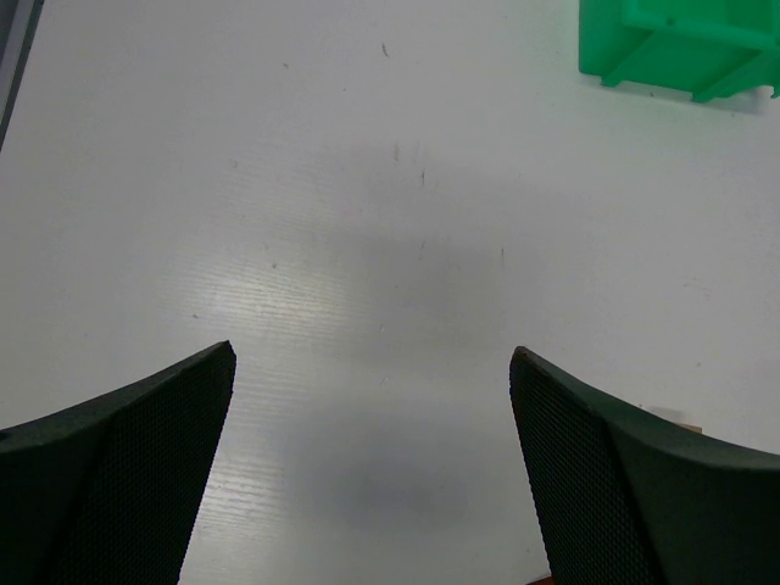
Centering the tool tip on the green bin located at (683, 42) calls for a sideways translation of 22.4 centimetres right.
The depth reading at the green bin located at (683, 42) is 35.4 centimetres.
